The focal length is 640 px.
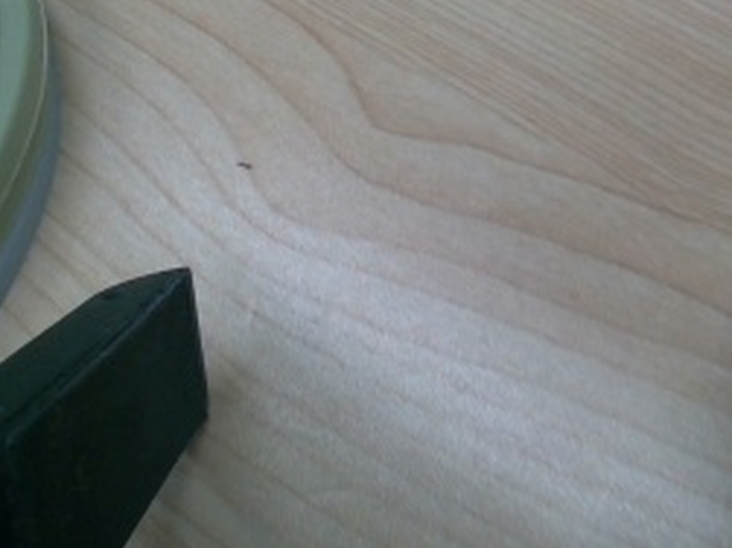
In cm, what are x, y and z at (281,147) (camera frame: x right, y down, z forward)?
(-1.5, -2.4, 12.1)

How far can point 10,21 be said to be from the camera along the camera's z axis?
5.06 inches

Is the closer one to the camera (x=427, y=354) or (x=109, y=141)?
(x=427, y=354)

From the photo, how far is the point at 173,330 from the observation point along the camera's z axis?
0.265 ft

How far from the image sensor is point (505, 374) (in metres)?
0.097

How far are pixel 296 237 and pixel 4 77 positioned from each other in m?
0.061

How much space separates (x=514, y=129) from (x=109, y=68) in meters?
0.082

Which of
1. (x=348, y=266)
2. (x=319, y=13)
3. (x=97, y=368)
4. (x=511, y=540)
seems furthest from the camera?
(x=319, y=13)

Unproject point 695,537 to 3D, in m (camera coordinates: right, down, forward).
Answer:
(0.046, 0.037, 0.084)

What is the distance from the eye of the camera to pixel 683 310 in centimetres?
9.7

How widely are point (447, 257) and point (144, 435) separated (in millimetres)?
54

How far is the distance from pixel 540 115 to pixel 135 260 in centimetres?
7.7

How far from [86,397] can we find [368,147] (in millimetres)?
69

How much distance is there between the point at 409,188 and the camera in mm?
114

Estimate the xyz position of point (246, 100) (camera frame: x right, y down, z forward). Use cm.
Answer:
(-2.3, -3.4, 12.6)

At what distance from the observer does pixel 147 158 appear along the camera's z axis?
12.3cm

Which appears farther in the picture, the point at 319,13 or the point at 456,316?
the point at 319,13

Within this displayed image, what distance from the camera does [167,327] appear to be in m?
0.079

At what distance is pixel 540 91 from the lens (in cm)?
11.9

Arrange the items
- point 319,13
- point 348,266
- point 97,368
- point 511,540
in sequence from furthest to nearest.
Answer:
1. point 319,13
2. point 348,266
3. point 511,540
4. point 97,368

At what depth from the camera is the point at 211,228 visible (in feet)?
0.378

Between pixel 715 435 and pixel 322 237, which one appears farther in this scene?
pixel 322 237

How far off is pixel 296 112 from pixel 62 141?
0.145ft
